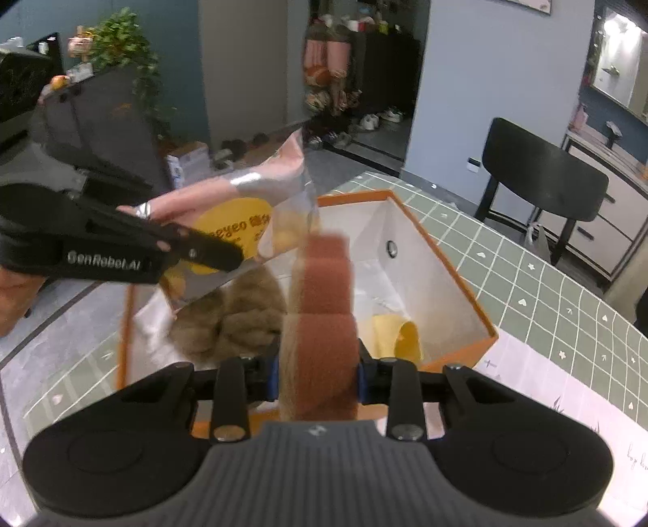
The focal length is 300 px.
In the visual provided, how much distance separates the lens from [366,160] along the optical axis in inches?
86.21

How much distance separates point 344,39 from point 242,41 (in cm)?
94.3

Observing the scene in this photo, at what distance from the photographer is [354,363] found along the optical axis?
0.353 ft

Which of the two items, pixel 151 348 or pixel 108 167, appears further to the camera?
pixel 151 348

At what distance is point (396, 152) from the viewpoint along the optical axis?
234.1 cm

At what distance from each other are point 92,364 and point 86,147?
1.316 metres

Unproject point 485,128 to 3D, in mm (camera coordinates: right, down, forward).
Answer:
(949, -832, 1408)

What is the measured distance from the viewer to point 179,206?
0.149m

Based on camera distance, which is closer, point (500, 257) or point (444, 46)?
point (500, 257)

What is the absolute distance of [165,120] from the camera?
1.337 m

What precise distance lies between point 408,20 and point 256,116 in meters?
2.325

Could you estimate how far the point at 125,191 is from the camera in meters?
0.155

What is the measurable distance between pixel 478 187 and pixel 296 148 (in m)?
1.856

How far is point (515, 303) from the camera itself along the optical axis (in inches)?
14.89

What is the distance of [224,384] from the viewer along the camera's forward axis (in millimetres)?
77

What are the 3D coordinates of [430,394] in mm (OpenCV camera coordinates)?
(35, 38, 86)

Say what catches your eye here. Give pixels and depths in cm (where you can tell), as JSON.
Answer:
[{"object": "trailing green plant", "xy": [126, 53], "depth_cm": 87.8}, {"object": "tan fuzzy mass", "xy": [239, 320]}, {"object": "dark doorway", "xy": [377, 81], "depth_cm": 247.9}]

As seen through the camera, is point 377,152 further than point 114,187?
Yes
